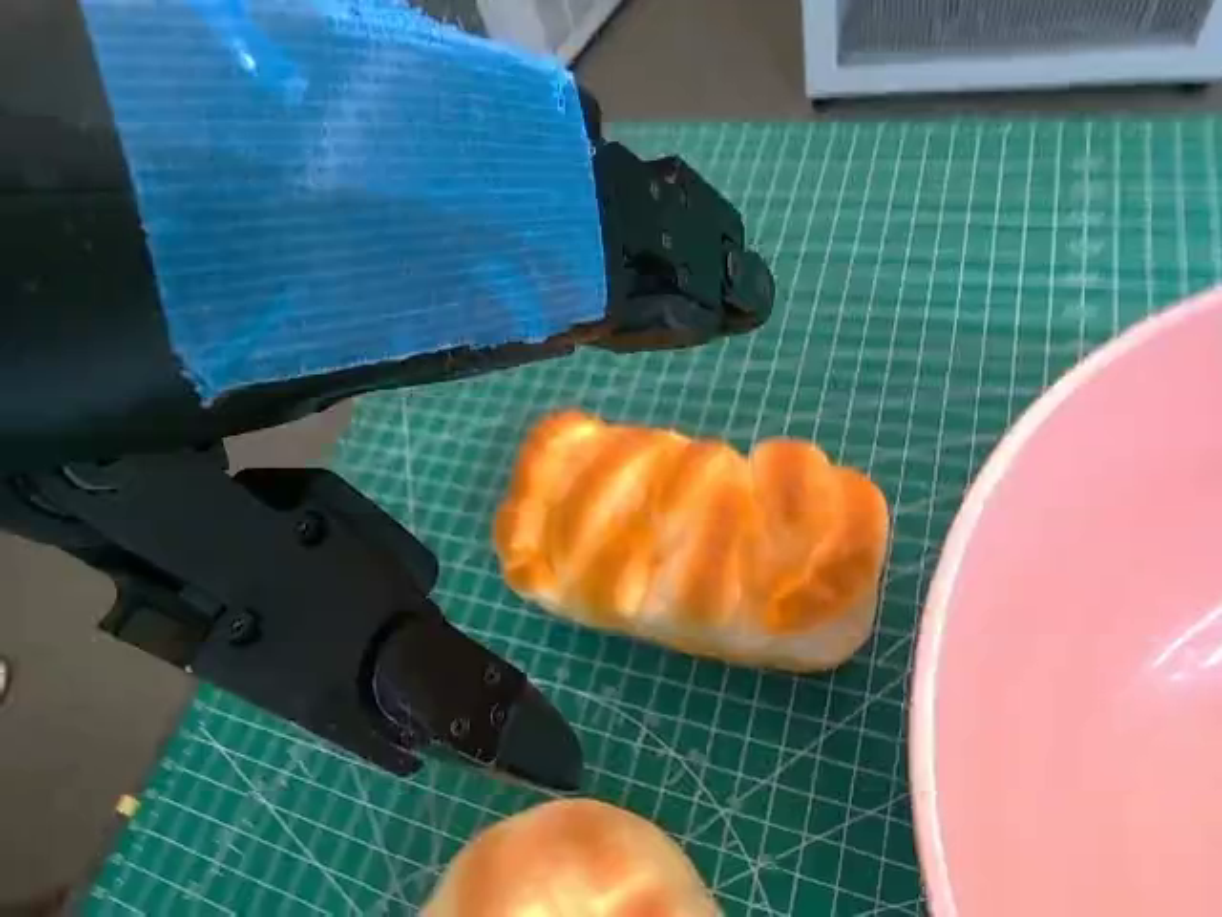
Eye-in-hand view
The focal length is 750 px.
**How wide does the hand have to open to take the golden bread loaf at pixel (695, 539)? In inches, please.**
2.3 in

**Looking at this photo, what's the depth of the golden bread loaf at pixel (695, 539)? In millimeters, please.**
194 mm

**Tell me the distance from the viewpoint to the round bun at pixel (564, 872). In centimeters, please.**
15.9 cm

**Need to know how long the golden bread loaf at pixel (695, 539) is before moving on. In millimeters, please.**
107 mm

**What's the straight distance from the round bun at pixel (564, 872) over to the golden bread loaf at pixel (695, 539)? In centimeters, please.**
8.3 cm

